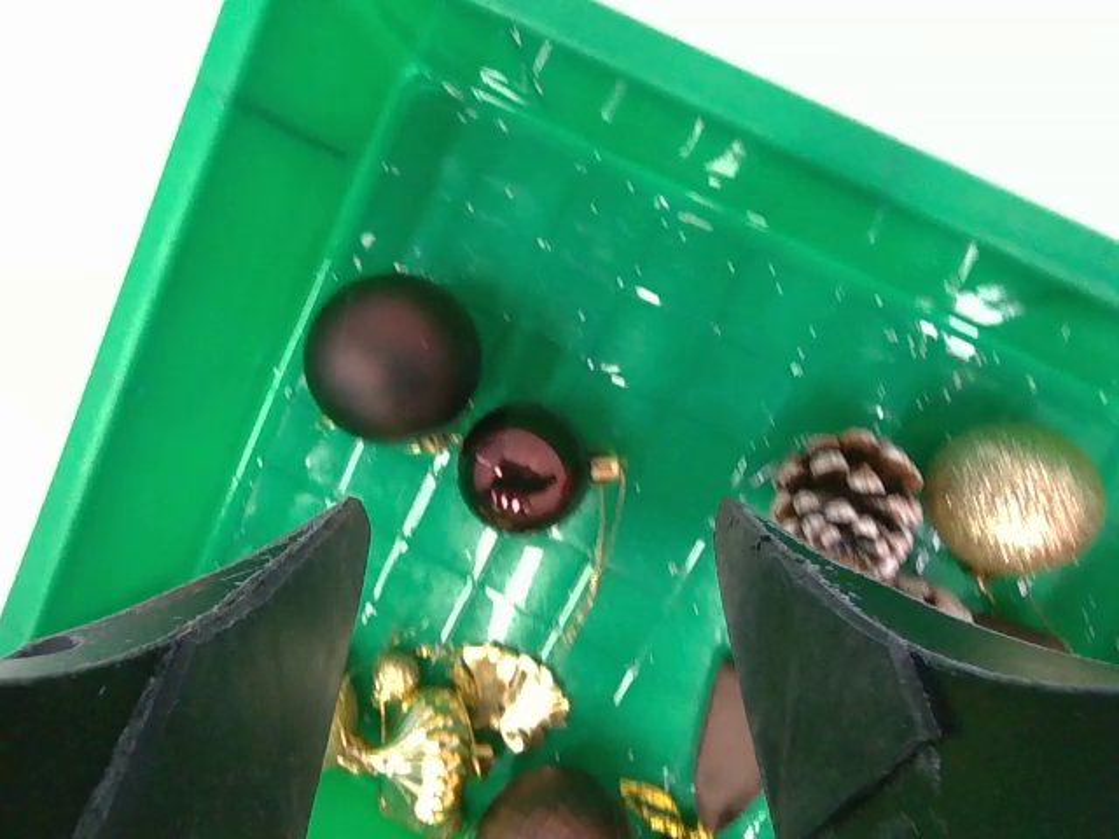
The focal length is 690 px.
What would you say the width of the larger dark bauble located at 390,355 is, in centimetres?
4.6cm
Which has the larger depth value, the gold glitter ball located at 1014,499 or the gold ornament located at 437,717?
the gold ornament
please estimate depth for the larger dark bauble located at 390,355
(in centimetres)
16.9cm
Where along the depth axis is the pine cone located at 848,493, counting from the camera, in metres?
0.168m
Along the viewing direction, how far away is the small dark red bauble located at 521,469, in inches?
7.0in
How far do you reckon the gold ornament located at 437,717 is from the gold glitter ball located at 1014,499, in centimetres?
16.4cm
